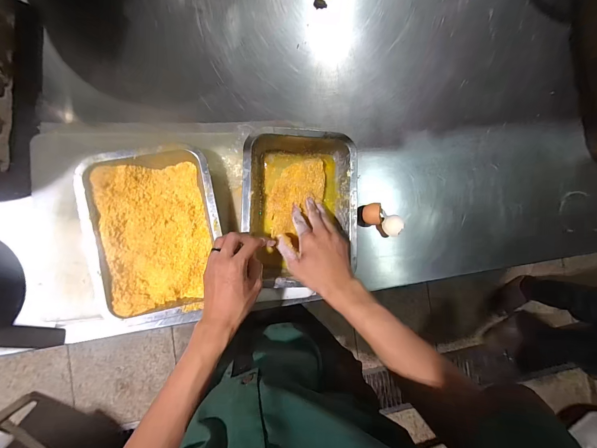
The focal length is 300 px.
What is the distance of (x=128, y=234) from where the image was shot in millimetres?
471

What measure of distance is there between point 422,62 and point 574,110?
353mm

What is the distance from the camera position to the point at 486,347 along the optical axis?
153.4cm

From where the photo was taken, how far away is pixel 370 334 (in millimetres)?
385

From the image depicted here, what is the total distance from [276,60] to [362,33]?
0.184 metres

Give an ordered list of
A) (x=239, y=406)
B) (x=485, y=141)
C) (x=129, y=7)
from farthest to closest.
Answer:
(x=485, y=141) > (x=129, y=7) > (x=239, y=406)

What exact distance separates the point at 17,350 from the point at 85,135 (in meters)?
0.371

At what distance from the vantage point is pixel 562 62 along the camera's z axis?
0.638 m

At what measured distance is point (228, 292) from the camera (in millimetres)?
405

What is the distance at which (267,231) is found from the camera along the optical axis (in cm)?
51.9

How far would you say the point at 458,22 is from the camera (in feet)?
1.997

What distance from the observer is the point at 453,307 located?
1.502 meters

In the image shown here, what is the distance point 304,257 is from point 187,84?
0.381 meters

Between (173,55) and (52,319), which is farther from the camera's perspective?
(173,55)

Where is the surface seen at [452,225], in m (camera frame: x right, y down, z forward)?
(0.309, 0.002, 0.593)

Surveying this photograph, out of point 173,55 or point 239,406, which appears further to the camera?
point 173,55

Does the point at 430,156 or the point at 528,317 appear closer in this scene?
the point at 430,156

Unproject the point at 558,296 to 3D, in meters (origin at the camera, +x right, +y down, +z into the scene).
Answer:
(1.139, 0.316, 1.295)

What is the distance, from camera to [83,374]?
48.50 inches

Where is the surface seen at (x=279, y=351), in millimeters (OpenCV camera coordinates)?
(-27, 185, 429)

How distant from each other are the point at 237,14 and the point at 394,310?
1319 mm

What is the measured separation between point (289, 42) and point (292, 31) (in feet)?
0.069

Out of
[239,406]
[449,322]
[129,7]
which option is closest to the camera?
[239,406]
